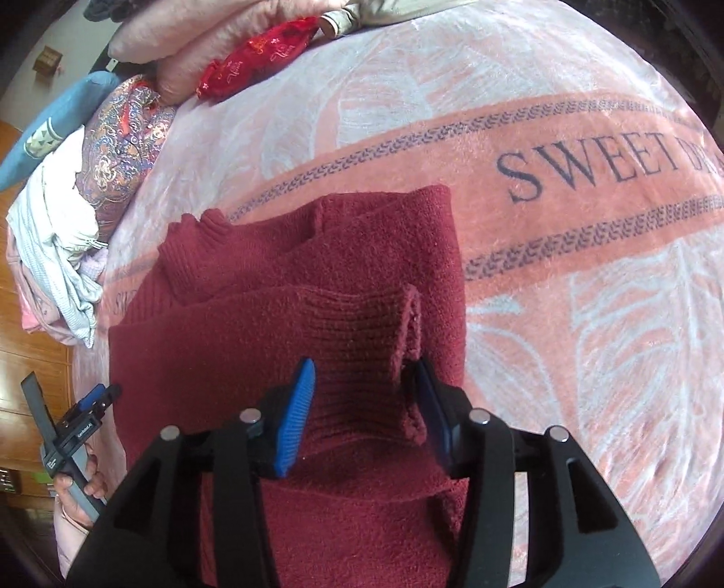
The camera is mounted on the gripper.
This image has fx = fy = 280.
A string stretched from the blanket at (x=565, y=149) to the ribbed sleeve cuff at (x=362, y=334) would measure 7in.
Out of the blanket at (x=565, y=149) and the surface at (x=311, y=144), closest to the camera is the blanket at (x=565, y=149).
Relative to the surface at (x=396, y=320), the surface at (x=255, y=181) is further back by 4in.
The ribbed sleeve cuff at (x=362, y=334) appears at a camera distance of 5in.
